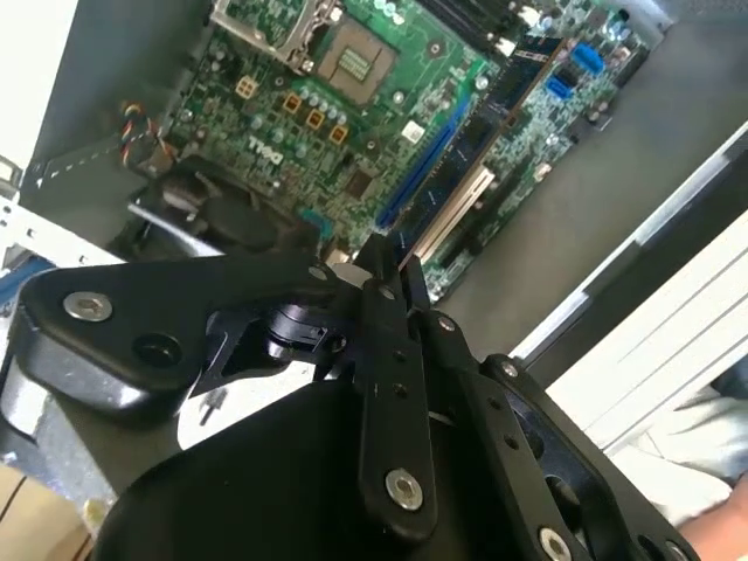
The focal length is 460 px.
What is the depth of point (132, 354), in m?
0.066
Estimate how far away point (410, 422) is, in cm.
7.6
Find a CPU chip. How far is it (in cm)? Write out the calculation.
Position in the image: (359, 59)
Edges: (336, 88), (374, 35)
Size in pixels = sqrt((374 - 336)**2 + (88 - 35)**2) = 65 px
Actual size ~ 4.1 cm
Depth = focal length * actual size / size in pixels = 460 * 4.1 / 65 = 29.0 cm
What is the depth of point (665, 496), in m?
0.794
